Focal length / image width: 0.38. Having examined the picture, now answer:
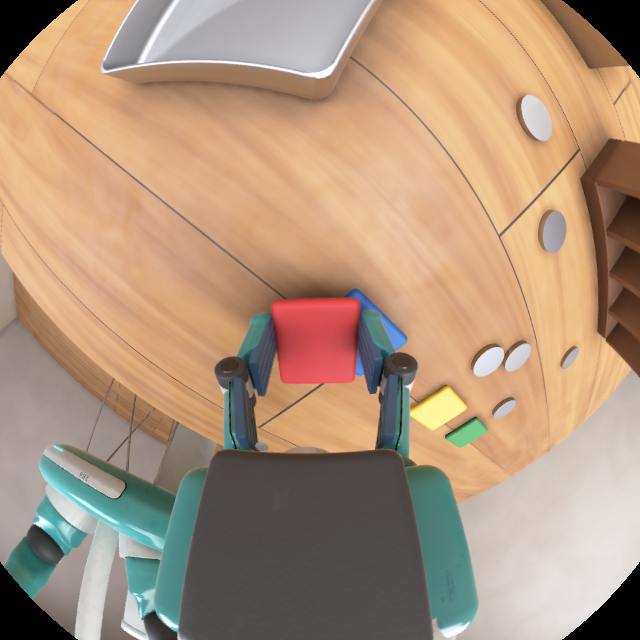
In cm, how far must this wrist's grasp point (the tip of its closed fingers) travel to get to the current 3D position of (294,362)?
2.3

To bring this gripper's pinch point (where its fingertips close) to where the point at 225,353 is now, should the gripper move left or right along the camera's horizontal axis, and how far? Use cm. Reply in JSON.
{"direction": "left", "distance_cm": 7.3}

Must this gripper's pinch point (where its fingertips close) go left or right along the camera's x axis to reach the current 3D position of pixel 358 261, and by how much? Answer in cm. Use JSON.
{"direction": "right", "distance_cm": 2.6}

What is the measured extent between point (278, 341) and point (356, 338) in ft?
0.150

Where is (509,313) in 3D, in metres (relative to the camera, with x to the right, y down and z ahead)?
(0.164, -0.006, 0.164)

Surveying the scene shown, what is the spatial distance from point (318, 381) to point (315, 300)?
0.182 feet

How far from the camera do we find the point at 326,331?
0.137 meters

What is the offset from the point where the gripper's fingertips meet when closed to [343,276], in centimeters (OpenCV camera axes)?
(1.7, -3.9, 1.3)

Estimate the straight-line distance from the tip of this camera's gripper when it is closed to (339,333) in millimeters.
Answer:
14

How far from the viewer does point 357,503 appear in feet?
0.084

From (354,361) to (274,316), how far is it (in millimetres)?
56

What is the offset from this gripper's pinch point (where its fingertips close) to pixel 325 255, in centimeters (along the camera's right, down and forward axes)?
(0.5, -5.1, 0.6)

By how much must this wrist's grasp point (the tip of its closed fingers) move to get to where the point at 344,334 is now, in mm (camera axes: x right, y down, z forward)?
(16, -4, 2)

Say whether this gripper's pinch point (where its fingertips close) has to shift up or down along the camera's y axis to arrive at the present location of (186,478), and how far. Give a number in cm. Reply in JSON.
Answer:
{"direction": "down", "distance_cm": 2.8}

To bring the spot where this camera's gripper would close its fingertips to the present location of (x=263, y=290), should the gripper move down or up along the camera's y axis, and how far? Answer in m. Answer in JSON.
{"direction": "up", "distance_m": 0.031}

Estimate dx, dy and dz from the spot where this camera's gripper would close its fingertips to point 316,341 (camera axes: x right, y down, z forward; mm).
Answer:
(0, 0, 4)

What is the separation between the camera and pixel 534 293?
0.504 ft

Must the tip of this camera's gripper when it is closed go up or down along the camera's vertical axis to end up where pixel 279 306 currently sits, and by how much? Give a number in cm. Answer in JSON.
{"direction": "up", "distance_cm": 1.9}

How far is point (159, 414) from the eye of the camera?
1.532m

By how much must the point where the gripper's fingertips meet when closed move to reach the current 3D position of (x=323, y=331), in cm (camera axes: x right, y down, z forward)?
(0.4, -0.6, 0.1)
